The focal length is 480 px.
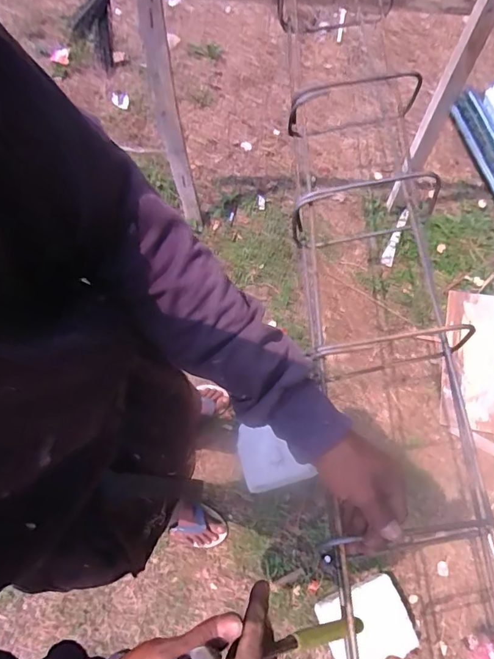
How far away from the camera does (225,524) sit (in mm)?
1276

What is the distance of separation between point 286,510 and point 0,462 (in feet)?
3.735

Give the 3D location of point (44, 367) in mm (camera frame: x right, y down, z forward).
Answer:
(-116, 25, 286)

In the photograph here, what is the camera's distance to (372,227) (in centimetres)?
173.1

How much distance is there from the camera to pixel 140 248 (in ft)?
1.261

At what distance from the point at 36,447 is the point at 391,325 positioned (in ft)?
4.626

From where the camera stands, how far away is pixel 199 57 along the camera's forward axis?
6.876 ft

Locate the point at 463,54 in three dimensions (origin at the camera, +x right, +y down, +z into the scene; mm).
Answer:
(553, -681, 1255)

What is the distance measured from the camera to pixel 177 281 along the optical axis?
1.280 ft

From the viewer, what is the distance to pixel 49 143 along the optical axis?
0.323 metres

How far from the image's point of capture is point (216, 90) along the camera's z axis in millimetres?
2060

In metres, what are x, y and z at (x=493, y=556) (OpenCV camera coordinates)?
(0.683, 0.631, 1.202)

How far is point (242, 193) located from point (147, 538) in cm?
147.8

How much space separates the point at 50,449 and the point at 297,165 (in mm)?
1736

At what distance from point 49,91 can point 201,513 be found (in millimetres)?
1128

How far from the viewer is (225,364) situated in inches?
15.94

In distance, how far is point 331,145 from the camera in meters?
1.890

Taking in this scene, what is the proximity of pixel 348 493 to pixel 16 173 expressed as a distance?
1.084 feet
